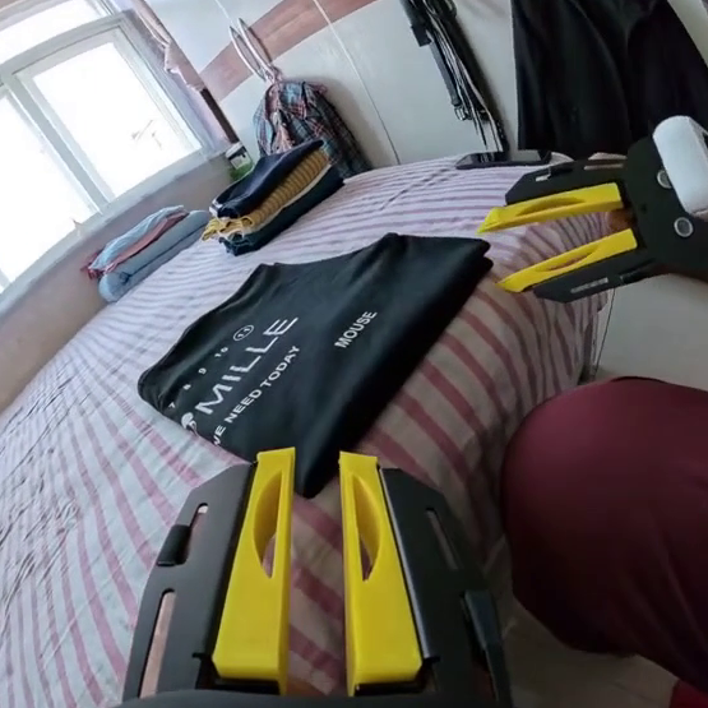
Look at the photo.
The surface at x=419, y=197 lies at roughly 66 cm from the camera.
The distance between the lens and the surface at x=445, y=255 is 37 cm.
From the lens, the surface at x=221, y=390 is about 37 cm away.
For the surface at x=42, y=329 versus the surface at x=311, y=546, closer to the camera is the surface at x=311, y=546.
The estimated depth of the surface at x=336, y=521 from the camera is 22 cm.
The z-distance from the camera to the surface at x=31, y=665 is 16 cm.
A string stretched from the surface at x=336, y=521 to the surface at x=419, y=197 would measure 61 cm.
